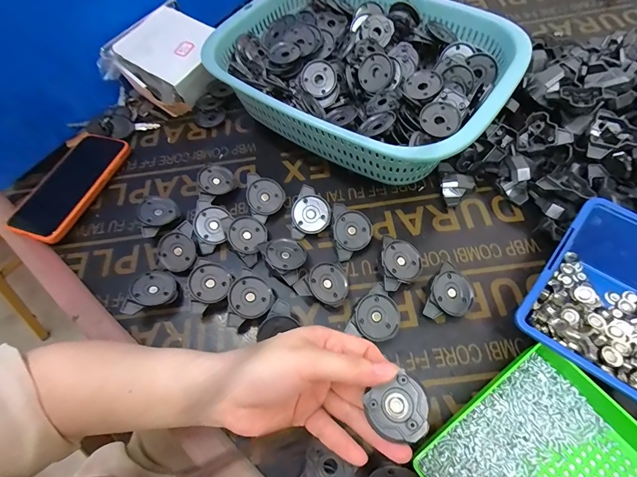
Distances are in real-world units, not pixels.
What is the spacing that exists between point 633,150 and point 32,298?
141.6cm

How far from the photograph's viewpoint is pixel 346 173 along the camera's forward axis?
16.24 inches

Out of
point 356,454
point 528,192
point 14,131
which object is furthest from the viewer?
point 14,131

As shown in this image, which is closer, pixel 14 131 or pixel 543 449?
pixel 543 449

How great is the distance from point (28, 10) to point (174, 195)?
0.210m

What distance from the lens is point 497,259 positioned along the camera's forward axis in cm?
34.2

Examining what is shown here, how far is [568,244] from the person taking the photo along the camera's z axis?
28.3cm

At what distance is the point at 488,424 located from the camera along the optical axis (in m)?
0.255

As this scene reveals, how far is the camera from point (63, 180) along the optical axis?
44.7 cm

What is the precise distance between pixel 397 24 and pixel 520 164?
0.782ft

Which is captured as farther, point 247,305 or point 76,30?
point 76,30

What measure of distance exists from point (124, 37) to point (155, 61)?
49 millimetres

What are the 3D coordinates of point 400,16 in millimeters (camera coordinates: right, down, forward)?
(104, -282, 420)

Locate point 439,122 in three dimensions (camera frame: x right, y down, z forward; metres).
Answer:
(0.132, -0.126, 0.359)

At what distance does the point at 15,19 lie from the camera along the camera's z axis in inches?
10.54

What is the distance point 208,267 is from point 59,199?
284 millimetres

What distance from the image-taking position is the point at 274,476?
0.277 meters

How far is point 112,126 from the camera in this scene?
480 millimetres

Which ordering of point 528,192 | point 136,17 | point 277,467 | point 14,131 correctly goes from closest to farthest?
1. point 277,467
2. point 528,192
3. point 14,131
4. point 136,17

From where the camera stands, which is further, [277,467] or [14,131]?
[14,131]

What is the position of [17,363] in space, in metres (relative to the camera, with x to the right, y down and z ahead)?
(-0.248, 0.103, 0.266)

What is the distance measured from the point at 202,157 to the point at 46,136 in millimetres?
219

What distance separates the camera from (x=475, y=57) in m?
0.378
